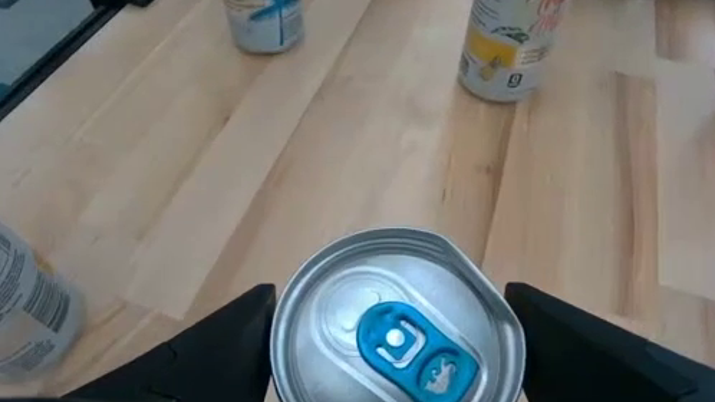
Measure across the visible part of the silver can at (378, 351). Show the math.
Actual size ≈ 4.9 cm
Opposite edges: (272, 351), (523, 351)
Size in pixels = 523 − 272 = 251 px
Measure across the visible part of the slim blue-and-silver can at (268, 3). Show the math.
Actual size ≈ 5.3 cm
Opposite edges: (225, 8), (299, 0)
Size in pixels = √((299 − 225)² + (8 − 0)²) = 74 px
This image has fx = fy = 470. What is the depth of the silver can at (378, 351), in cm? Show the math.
Depth = focal length × actual size / size in pixels = 470 × 4.9 / 251 = 9.2 cm
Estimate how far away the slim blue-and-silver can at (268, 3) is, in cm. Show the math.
Depth = focal length × actual size / size in pixels = 470 × 5.3 / 74 = 33.7 cm
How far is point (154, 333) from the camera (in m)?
0.235
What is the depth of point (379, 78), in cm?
34.2
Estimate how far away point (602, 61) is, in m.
0.356
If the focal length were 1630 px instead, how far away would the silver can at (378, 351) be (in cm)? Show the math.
Depth = focal length × actual size / size in pixels = 1630 × 4.9 / 251 = 31.8 cm
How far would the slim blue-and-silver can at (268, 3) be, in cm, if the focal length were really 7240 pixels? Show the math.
Depth = focal length × actual size / size in pixels = 7240 × 5.3 / 74 = 518.5 cm
